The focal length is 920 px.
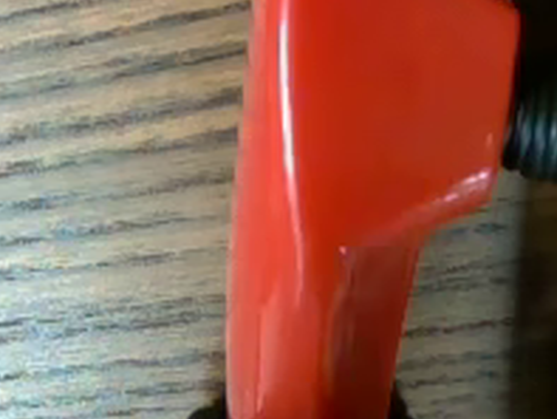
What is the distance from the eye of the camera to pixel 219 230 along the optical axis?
0.286ft

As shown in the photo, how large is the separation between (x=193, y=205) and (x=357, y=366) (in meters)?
0.023

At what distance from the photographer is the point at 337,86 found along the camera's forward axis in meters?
0.061

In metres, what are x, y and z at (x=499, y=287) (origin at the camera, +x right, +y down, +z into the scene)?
(0.021, 0.007, 0.088)

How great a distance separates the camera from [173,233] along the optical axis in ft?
0.288

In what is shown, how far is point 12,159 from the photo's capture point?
0.085 m

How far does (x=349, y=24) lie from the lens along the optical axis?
5.9 cm

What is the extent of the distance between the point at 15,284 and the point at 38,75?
23 mm

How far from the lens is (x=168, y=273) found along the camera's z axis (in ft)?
0.295

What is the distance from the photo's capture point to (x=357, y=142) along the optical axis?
0.062 meters

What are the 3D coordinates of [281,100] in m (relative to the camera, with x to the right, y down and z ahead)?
(0.000, -0.007, 0.062)

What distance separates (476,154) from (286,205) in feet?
0.045

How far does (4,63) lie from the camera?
8.0 cm

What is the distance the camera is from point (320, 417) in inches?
2.89

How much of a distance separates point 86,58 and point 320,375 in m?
0.033

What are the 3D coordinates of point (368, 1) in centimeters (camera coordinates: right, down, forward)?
(0.6, -1.4, 5.9)
